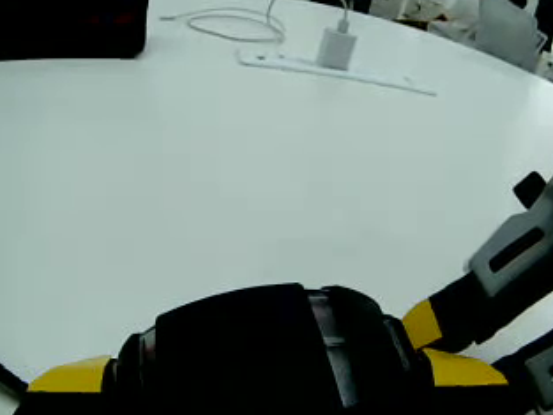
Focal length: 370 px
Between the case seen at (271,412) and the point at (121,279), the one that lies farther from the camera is the point at (121,279).
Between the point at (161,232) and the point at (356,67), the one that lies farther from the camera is the point at (356,67).
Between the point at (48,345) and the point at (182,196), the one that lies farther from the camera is the point at (182,196).
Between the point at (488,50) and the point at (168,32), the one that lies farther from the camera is the point at (488,50).
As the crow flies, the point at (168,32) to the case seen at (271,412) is 52.6 cm.
